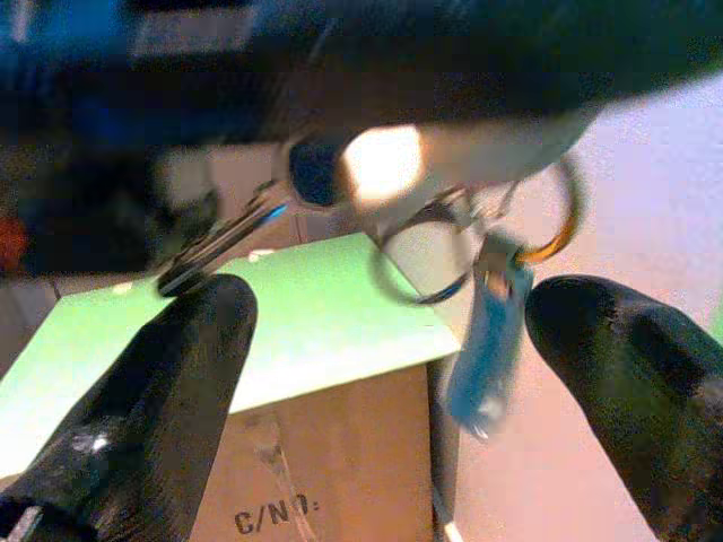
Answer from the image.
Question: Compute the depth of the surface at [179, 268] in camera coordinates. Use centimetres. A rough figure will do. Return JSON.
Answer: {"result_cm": 8}

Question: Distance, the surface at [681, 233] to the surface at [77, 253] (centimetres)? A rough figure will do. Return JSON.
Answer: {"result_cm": 27}

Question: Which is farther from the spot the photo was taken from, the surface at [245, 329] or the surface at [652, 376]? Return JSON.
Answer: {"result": "surface at [245, 329]"}

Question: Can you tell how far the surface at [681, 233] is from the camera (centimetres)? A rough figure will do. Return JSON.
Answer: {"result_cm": 24}

